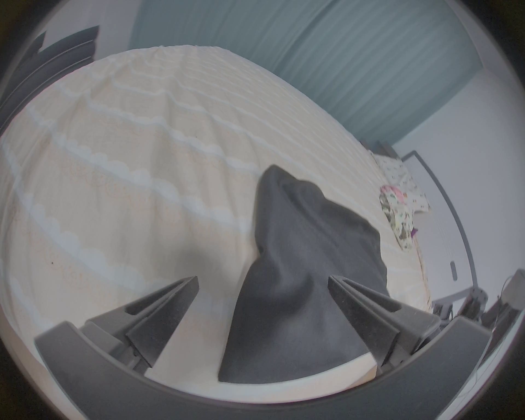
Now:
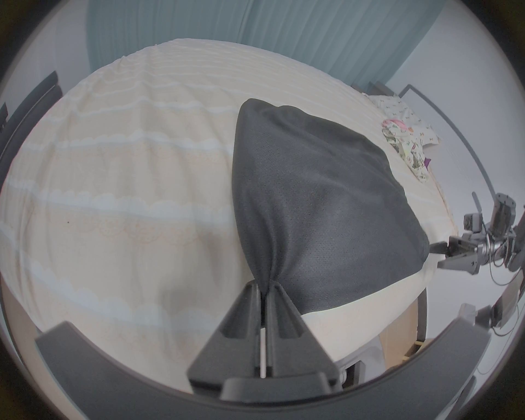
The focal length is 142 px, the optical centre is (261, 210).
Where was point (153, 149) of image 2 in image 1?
[158, 205]
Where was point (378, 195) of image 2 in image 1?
[363, 282]
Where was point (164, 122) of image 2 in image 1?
[176, 166]
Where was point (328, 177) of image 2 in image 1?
[326, 270]
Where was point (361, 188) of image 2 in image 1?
[351, 277]
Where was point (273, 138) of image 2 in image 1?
[286, 221]
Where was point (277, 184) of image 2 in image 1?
[280, 281]
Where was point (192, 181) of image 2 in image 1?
[197, 263]
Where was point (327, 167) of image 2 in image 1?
[327, 259]
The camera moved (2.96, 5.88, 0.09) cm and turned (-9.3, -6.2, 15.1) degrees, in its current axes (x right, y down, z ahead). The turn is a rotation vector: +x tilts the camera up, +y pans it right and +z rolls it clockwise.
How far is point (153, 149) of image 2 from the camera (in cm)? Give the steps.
Match in image 1: (158, 205)
Lens distortion: too large to triangulate
Estimated depth ≈ 11.0 cm
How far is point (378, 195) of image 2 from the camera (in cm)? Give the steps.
Match in image 1: (363, 282)
Lens distortion: too large to triangulate
Estimated depth ≈ 17.0 cm
